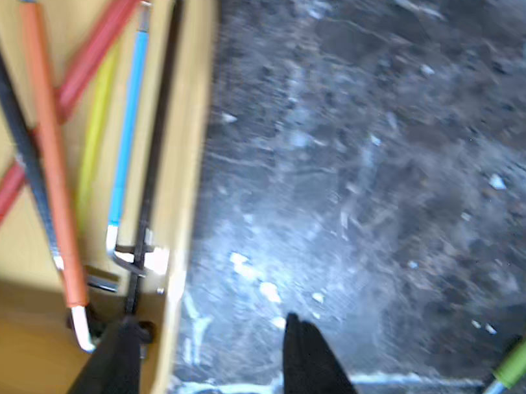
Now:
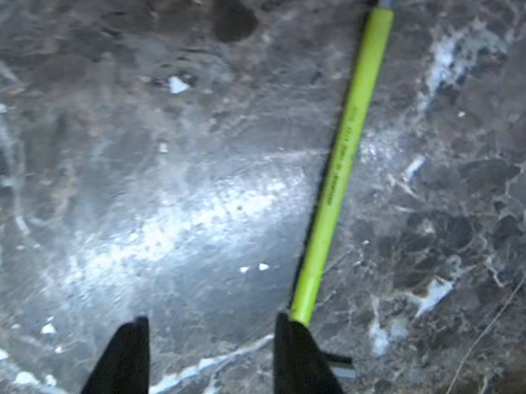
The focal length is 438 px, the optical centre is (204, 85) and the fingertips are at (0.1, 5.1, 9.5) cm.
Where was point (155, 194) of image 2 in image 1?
[443, 243]
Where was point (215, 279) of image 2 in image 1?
[451, 321]
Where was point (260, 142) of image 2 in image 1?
out of view
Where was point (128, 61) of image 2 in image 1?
[473, 152]
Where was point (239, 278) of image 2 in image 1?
[469, 329]
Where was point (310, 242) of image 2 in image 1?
out of view
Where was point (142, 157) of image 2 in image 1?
[448, 215]
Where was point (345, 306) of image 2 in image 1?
out of view
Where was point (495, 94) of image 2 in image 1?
out of view
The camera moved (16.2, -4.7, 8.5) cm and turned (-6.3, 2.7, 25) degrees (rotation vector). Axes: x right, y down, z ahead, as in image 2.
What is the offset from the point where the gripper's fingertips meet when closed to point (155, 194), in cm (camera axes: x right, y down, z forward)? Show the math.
In image 1: (443, 243)
Lens distortion: small
Without the rotation = (443, 243) rotated by (6.3, -2.7, -25) degrees = (445, 84)
Parallax in x = 445 − 155 = 290 px
Pixels from centre = 445 − 204 = 241 px
Depth = (focal length × move right − pixels from centre × move ahead) / parallax = (438 × 16.2 − 241 × 8.5) / 290 = (7095.6 − 2048.5) / 290 = 5047.1 / 290 = 17.4 cm
Right of the camera ≈ -2.0 cm
Down from the camera ≈ 4.0 cm
From the fingertips = (right, down, depth) − fingertips = (-2.0, 4.0, 17.4) − (0.1, 5.1, 9.5) = (-2.1, -1.1, 7.9) cm
Between the fingers? no
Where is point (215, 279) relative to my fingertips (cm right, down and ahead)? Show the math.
In image 1: (451, 321)
Lens distortion: small
Without the rotation = (451, 321) rotated by (6.3, -2.7, -25) degrees = (478, 146)
Parallax in x = 478 − 215 = 263 px
Pixels from centre = 478 − 204 = 274 px
Depth = (focal length × move right − pixels from centre × move ahead) / parallax = (438 × 16.2 − 274 × 8.5) / 263 = (7095.6 − 2329) / 263 = 4766.6 / 263 = 18.1 cm
Right of the camera ≈ 0.4 cm
Down from the camera ≈ 7.5 cm
From the fingertips = (right, down, depth) − fingertips = (0.4, 7.5, 18.1) − (0.1, 5.1, 9.5) = (0.3, 2.4, 8.6) cm
Between the fingers? no
